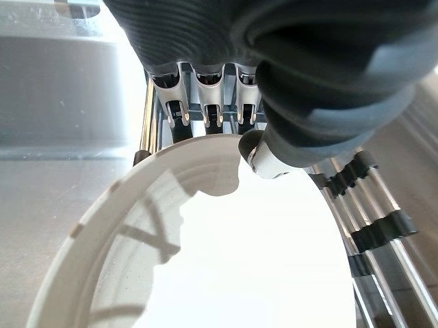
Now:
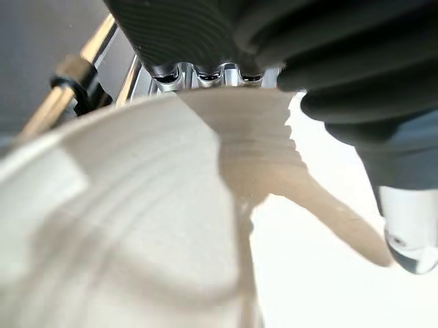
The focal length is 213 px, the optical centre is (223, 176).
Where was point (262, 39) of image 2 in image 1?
on the gripper
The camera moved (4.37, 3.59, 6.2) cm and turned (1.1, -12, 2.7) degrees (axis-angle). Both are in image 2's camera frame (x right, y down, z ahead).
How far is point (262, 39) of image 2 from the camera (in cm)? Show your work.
In image 1: it moves with the camera, so can't triangulate
Depth by eye ≈ 5.5 cm
